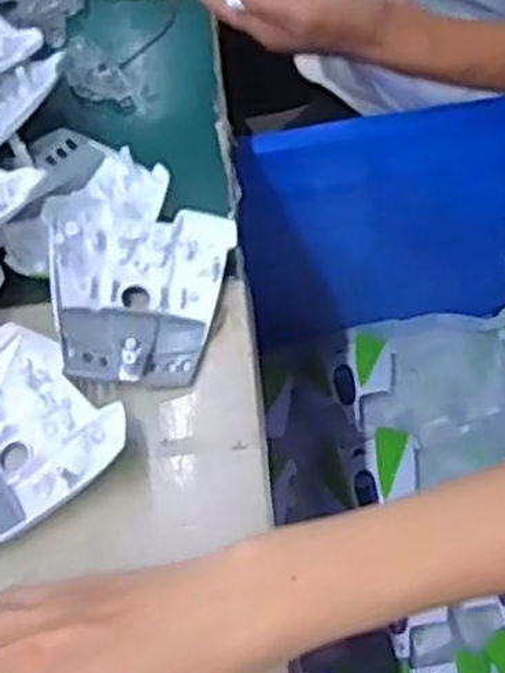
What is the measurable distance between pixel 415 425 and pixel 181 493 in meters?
0.390

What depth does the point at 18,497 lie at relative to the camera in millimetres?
444

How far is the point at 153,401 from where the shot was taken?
477 mm

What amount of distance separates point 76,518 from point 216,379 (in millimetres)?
102

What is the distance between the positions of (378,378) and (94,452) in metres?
0.393

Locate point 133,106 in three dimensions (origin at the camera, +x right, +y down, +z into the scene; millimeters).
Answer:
(-75, -148, 601)

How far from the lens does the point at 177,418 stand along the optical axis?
0.470 m

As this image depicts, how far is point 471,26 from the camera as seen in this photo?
52.7 cm

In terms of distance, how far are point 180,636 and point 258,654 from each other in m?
0.030

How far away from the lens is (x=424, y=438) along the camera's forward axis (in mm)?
786

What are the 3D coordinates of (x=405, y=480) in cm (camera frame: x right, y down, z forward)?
(13.1, 12.3, 72.9)

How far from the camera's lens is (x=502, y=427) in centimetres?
77.2

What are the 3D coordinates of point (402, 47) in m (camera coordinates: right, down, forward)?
(0.090, -0.168, 0.525)

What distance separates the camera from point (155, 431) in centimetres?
46.8

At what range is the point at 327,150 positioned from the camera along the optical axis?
79.8cm

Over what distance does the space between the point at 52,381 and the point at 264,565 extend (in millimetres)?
199

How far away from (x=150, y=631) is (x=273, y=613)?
47 millimetres

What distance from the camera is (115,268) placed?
1.685 feet
